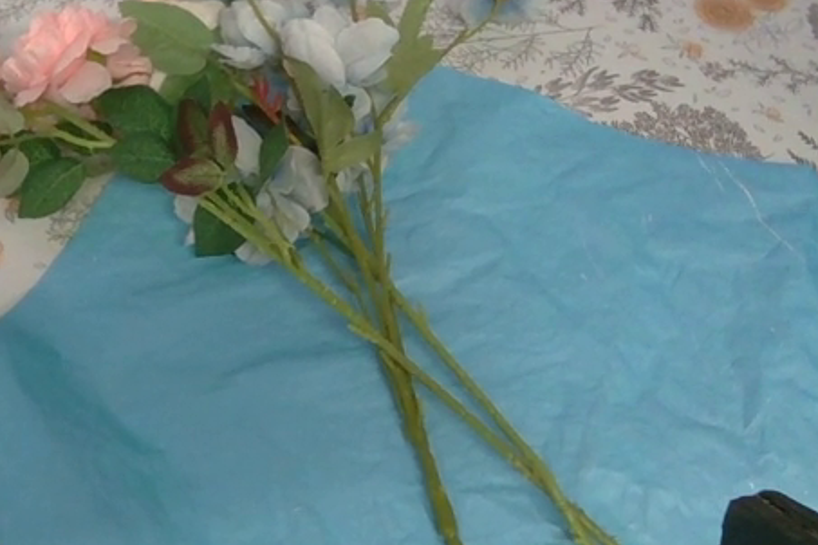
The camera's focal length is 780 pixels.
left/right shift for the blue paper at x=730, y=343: right: 186 millimeters
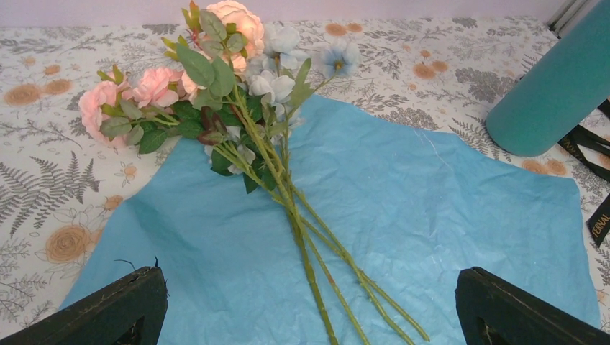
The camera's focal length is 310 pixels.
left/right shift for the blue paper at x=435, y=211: right: 158 millimeters
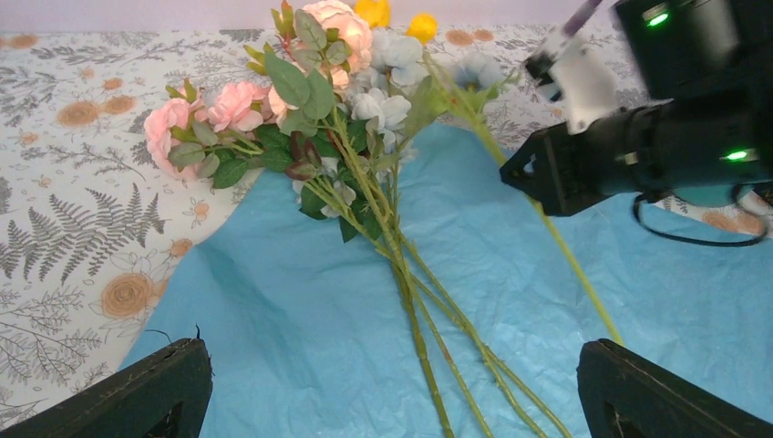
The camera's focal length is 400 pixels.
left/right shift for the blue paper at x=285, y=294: left: 94 millimeters
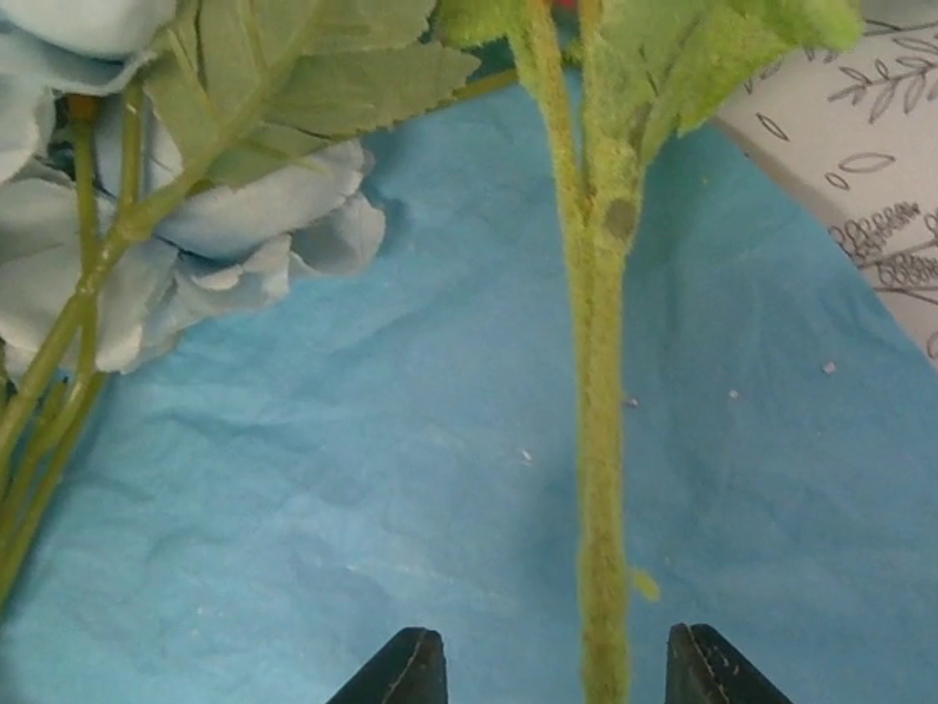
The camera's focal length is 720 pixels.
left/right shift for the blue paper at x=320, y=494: left: 45 millimeters
